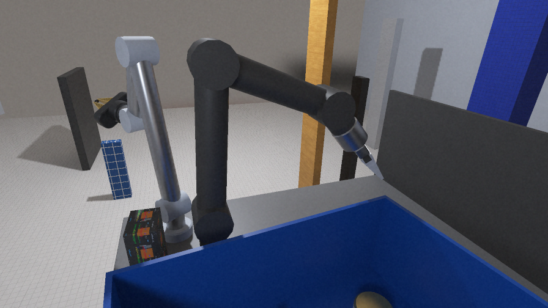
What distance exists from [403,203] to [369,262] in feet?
1.29

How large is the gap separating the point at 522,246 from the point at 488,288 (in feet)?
1.23

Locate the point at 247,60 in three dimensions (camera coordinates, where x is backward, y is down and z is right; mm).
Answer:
(-569, -186, -53)

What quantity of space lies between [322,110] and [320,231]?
271 mm

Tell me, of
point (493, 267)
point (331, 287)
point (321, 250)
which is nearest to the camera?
point (493, 267)

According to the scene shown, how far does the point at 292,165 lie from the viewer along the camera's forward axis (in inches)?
107.88

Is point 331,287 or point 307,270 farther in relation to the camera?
point 331,287

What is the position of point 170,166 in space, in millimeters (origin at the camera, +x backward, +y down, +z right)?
(-791, 35, -284)

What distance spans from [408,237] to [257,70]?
0.49 meters

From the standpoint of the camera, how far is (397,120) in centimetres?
111.2

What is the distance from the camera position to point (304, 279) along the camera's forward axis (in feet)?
2.21

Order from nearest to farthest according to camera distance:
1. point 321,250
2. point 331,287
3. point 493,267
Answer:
point 493,267, point 321,250, point 331,287

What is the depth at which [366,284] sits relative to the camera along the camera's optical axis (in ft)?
2.36

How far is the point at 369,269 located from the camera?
76.5 cm

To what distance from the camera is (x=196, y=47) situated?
498 mm

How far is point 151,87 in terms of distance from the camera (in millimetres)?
722

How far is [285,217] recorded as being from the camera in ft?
3.18

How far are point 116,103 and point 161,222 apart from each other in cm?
41.3

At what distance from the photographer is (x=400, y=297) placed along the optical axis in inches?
27.08

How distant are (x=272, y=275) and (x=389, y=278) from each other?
0.31 m

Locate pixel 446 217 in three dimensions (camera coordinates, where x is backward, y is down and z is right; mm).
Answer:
(-959, 214, 575)

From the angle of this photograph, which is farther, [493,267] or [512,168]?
[512,168]
